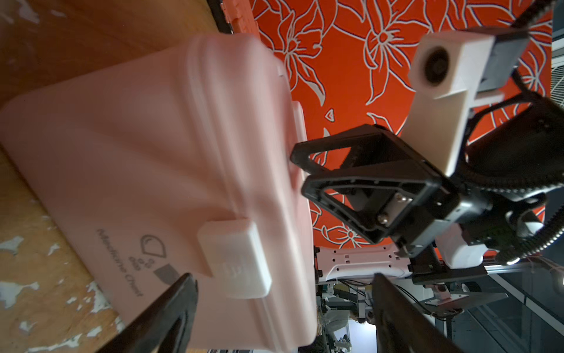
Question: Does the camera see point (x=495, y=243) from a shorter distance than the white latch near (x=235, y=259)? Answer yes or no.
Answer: no

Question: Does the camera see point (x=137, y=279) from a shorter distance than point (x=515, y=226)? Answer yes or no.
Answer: yes

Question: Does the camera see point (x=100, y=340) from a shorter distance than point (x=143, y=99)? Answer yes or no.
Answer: no

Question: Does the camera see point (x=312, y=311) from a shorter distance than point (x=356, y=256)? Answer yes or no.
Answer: yes

